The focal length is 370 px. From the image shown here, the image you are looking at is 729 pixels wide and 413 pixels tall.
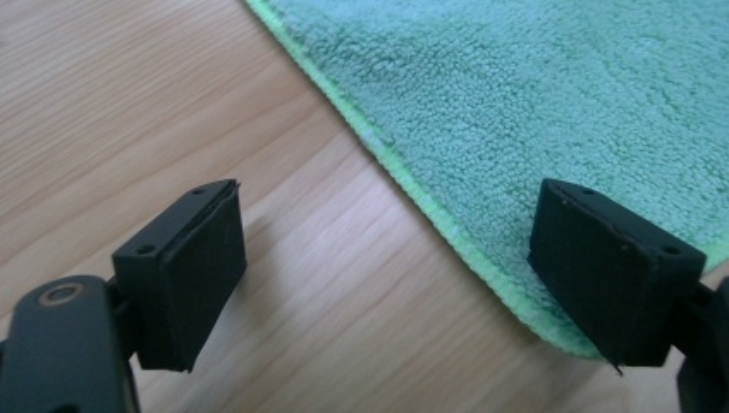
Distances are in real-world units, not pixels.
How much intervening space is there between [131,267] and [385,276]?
6.1 centimetres

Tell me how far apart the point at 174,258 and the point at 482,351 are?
76 millimetres

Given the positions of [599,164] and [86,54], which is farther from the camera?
[86,54]

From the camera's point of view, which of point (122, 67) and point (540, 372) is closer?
point (540, 372)

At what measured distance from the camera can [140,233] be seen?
0.223ft

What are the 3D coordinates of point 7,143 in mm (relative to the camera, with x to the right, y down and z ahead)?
(-115, -20, 120)

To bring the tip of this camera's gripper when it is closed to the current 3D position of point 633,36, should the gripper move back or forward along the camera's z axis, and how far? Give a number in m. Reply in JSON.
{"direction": "forward", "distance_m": 0.018}

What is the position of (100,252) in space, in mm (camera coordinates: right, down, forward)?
(-76, 13, 107)

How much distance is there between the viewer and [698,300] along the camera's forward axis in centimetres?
6.1

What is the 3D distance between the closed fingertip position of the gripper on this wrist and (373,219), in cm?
0.8

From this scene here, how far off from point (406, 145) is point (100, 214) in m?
0.093

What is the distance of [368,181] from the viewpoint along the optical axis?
0.113 meters

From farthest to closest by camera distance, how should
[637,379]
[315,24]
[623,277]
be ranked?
[315,24], [637,379], [623,277]

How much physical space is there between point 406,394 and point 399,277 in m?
0.029

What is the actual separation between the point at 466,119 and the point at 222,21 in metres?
0.096

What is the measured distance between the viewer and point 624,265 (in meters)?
0.067

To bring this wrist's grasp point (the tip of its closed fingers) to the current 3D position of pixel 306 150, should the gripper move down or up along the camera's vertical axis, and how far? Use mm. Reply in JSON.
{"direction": "up", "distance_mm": 20}

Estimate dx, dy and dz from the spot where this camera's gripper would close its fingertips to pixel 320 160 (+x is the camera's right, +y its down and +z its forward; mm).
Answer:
(-23, -16, 4)

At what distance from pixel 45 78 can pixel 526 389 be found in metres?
0.180

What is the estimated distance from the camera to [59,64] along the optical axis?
13.0 centimetres

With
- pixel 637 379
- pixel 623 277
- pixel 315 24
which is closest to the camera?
pixel 623 277

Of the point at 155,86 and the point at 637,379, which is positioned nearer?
the point at 637,379

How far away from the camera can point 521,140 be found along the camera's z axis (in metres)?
0.108

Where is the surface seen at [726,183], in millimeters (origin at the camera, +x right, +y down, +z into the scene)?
(102, -7, 104)

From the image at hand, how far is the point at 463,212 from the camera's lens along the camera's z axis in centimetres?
10.1

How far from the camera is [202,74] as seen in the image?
0.128 metres

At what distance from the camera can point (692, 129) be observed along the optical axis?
0.112 m
